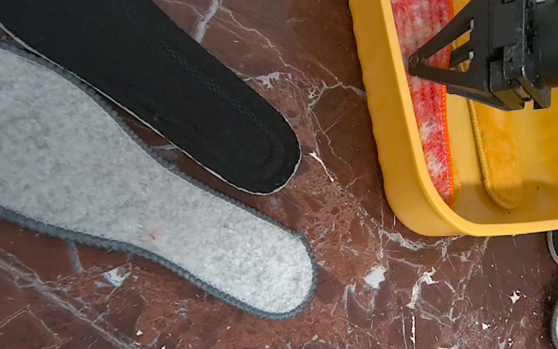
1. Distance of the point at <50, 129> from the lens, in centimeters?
about 26.1 cm
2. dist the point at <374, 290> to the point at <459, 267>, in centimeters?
about 9.3 cm
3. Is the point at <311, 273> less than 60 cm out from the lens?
yes
